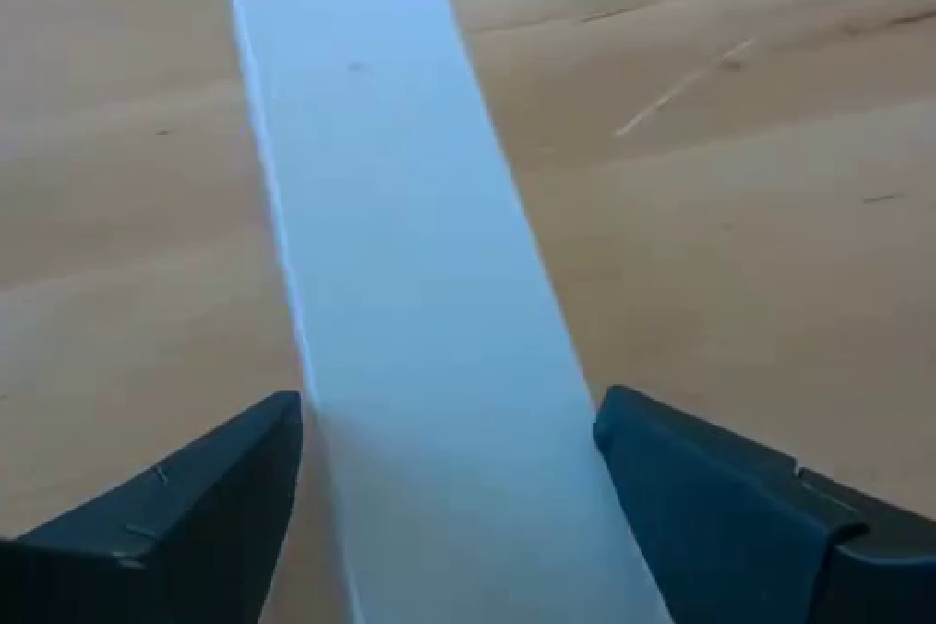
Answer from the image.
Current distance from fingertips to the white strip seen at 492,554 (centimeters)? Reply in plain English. The white strip seen at 492,554 is located 2.4 centimeters from the end effector's fingertips.
